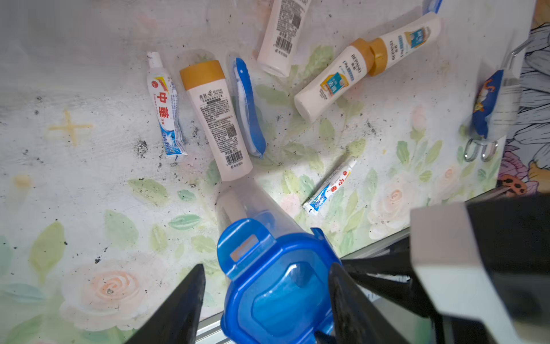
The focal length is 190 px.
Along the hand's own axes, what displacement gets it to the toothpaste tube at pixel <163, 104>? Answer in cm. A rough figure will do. The fingertips will meet the toothpaste tube at pixel <163, 104> after a gripper-frame move of 10 centimeters to the left, 5 centimeters up and 14 centimeters forward.
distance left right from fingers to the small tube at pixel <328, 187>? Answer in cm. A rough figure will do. 9 centimeters to the right, more or less.
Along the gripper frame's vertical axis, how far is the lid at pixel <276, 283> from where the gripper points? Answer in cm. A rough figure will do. For the arm to point straight at the lid at pixel <276, 283>, its up/down shift in the gripper frame is 3 centimeters down.
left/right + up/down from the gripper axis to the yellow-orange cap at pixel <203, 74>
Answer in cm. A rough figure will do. The alignment correction needed for the yellow-orange cap at pixel <203, 74> in the gripper's frame is 6 centimeters to the left and 8 centimeters up.
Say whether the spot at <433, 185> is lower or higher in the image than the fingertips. The spot at <433, 185> is higher in the image.
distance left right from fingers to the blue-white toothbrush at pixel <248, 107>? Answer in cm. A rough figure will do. 2 centimeters to the left, more or less.
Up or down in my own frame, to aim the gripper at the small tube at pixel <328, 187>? To aim directly at the small tube at pixel <328, 187>, the end effector must shift, in its own frame, down.
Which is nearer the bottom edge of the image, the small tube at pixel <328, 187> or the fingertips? The fingertips are closer to the bottom edge than the small tube at pixel <328, 187>.
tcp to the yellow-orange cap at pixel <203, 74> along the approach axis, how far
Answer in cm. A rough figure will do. 15 centimeters from the fingertips.
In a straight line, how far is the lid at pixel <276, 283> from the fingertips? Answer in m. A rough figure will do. The fingertips are 0.03 meters from the lid at pixel <276, 283>.
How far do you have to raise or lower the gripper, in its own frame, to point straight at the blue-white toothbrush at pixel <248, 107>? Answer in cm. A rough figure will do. The TCP, moving up or down in the tool frame to center on the blue-white toothbrush at pixel <248, 107>, needs to go 5 centimeters up.
